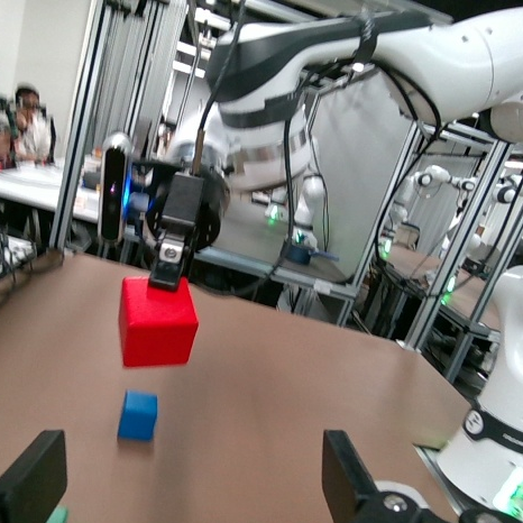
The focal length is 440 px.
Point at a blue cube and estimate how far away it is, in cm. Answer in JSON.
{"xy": [137, 414], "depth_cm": 63.9}
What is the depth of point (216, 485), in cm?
61.5
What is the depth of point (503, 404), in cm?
74.0
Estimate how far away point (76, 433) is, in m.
0.632
